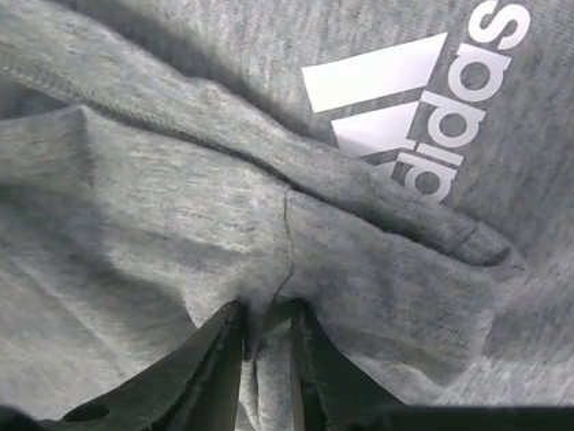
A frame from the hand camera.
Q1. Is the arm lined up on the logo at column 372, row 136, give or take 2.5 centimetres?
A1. Nope.

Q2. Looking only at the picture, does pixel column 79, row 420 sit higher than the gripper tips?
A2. Nope.

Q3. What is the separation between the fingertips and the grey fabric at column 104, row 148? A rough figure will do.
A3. Approximately 6 centimetres.

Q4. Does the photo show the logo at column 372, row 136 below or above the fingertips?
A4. Above.

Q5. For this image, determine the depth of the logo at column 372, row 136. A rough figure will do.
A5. Approximately 11 centimetres.

